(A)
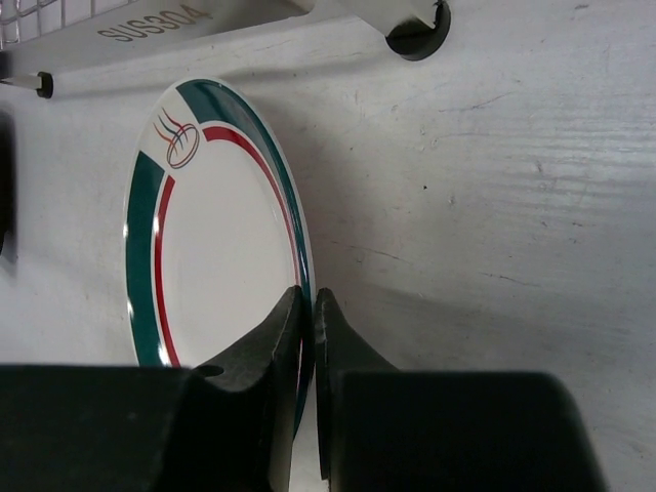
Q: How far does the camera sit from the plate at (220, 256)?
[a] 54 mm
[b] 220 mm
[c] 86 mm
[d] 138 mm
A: b
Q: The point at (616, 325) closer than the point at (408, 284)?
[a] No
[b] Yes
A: b
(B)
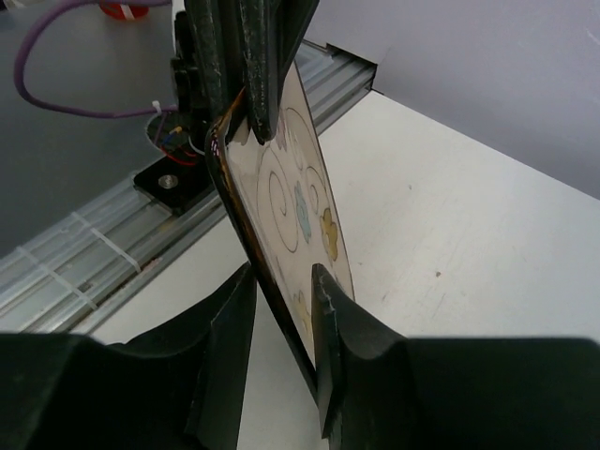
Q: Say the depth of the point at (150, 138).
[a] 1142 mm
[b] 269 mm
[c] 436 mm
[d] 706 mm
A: c
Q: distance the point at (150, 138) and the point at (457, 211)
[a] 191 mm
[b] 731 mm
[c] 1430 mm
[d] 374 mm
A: d
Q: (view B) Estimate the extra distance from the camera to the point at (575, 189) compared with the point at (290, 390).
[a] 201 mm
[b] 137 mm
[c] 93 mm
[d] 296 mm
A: a
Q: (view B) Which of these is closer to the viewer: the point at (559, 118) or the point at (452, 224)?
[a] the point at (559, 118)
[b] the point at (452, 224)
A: b
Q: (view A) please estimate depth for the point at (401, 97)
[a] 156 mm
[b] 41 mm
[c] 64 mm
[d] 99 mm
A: a
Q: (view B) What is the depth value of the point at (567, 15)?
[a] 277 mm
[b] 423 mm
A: b
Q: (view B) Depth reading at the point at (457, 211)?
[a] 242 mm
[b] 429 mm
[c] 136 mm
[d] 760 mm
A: b
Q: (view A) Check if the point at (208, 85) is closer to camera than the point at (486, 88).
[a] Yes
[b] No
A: b
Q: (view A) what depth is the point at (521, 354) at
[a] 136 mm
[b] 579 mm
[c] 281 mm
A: a
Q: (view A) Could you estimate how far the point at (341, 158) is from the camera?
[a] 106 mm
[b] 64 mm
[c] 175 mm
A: c
